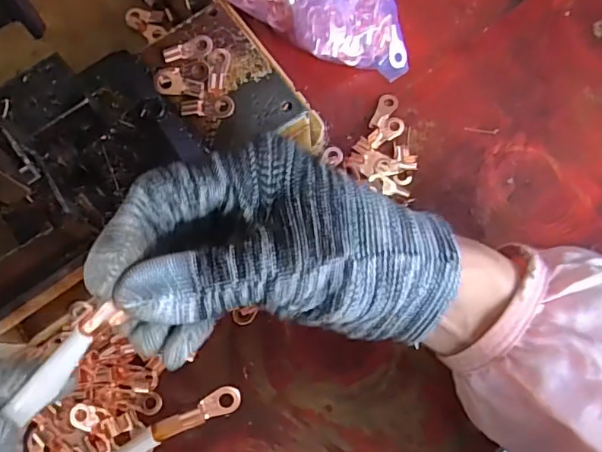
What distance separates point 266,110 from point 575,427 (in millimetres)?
189

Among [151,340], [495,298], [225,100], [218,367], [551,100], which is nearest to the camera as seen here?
[151,340]

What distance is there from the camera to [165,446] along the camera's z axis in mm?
288

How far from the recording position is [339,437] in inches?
11.21

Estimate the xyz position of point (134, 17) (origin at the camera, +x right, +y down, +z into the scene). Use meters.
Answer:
(-0.106, -0.132, 0.340)

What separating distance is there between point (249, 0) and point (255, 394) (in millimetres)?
228

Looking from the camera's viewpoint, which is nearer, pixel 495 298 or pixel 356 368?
pixel 495 298

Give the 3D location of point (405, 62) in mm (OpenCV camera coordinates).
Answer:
(65, -102, 337)

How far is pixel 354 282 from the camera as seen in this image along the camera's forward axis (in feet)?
0.585

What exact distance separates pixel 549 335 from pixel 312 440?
142 millimetres

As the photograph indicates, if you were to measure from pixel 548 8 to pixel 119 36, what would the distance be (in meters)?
0.274

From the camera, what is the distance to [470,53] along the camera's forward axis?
0.340 metres

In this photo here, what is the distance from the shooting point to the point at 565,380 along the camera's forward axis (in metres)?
0.194

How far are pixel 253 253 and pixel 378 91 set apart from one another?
196 millimetres

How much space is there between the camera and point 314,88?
337 mm

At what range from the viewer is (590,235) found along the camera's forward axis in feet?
1.007

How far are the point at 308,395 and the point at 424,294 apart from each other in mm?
126

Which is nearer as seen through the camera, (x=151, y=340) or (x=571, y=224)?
(x=151, y=340)

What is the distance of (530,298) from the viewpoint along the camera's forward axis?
20.4 centimetres

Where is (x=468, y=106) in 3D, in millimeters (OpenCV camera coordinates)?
(103, -74, 331)

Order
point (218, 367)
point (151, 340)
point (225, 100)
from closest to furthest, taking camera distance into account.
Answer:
point (151, 340) → point (225, 100) → point (218, 367)

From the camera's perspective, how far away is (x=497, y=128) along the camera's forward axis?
0.327 m

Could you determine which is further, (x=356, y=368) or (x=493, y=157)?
(x=493, y=157)
